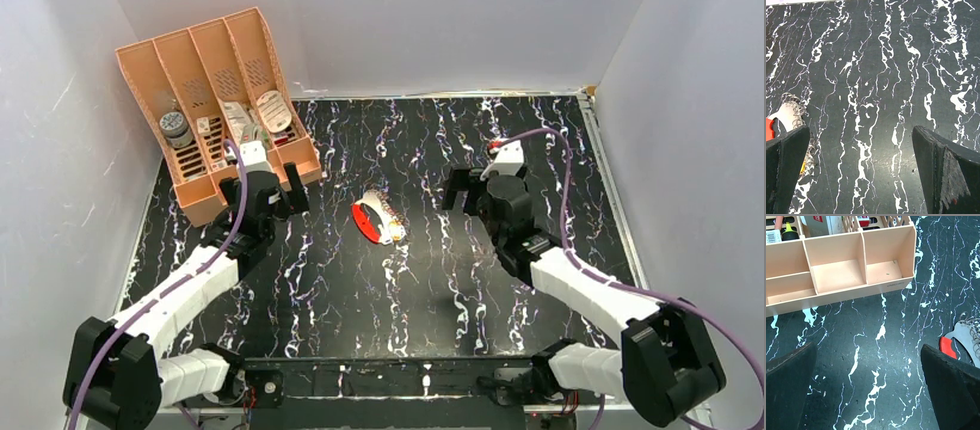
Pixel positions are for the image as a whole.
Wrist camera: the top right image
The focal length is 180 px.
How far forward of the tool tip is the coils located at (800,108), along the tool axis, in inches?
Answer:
5.7 in.
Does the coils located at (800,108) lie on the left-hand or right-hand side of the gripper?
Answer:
Left.
